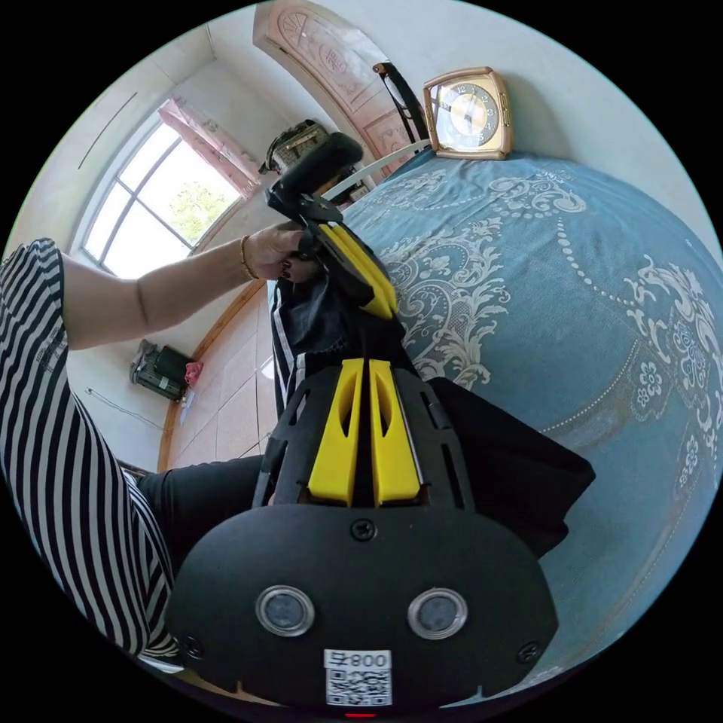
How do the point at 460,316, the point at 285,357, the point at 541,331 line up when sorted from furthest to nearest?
the point at 285,357 → the point at 460,316 → the point at 541,331

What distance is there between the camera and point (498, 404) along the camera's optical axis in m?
0.183

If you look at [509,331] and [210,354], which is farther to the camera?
[210,354]

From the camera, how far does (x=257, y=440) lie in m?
1.323

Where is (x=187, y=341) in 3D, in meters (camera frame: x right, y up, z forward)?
(-2.967, 0.439, 2.788)

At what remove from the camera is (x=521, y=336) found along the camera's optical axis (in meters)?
0.194

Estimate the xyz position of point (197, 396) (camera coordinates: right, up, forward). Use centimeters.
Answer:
(-235.2, -40.3, 240.6)

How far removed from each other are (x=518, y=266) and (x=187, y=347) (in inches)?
164.44

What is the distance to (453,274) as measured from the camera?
0.287 meters

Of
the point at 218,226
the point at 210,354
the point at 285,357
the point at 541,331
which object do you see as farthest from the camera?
the point at 210,354

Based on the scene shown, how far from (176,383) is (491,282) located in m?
4.013

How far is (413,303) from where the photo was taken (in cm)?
30.4

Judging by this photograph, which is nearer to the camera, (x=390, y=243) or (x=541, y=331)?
(x=541, y=331)

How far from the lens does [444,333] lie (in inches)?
9.99

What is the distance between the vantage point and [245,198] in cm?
181.1

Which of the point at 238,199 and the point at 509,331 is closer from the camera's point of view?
the point at 509,331

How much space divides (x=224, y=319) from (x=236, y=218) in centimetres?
153.2

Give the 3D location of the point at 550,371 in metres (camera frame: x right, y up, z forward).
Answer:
(0.184, -0.004, 0.161)

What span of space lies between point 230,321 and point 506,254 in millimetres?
3513

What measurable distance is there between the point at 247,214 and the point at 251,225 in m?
0.166

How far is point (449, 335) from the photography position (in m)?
0.248

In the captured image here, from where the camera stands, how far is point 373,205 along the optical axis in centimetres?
58.2

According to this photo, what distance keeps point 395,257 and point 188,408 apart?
11.478 ft
